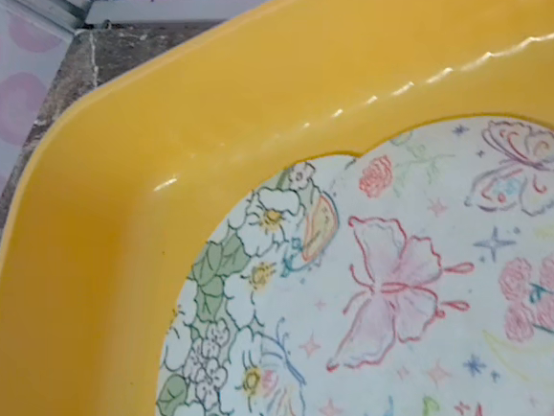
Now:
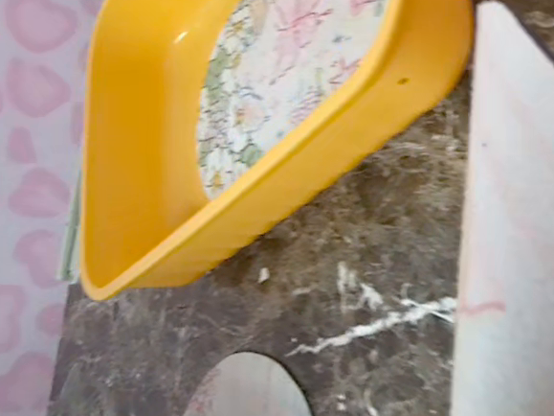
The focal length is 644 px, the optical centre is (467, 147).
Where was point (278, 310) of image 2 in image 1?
out of view
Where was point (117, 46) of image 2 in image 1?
[67, 181]
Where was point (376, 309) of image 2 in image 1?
out of view
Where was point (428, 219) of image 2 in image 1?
out of view
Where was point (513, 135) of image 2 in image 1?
out of view
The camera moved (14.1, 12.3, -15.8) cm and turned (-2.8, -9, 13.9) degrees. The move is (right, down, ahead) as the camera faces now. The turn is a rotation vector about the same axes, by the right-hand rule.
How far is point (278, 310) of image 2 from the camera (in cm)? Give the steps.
Match in image 1: out of view, so can't triangulate
Depth by eye: about 41.4 cm
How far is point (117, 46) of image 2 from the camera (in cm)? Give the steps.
Match in image 1: (67, 181)
Lens distortion: small, but non-square pixels can throw off triangulation
Depth by eye: about 53.9 cm
